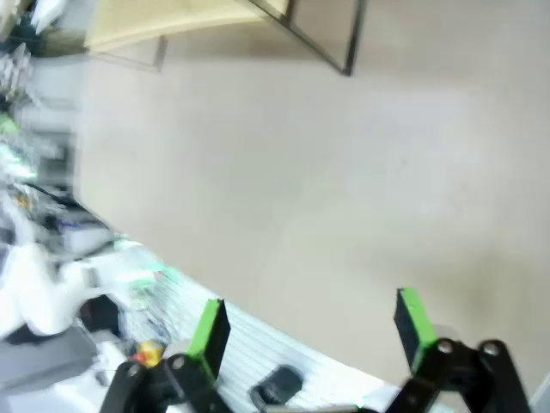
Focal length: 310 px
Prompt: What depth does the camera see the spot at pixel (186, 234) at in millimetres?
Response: Around 557 millimeters.

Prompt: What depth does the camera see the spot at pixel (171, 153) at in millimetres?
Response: Around 554 millimeters.

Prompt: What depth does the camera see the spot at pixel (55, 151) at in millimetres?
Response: Around 1860 millimeters.

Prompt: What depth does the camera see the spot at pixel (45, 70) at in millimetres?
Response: Around 2532 millimeters.

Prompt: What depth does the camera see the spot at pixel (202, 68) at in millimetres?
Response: Around 487 millimeters.

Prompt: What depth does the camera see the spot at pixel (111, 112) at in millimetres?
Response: Around 679 millimeters.

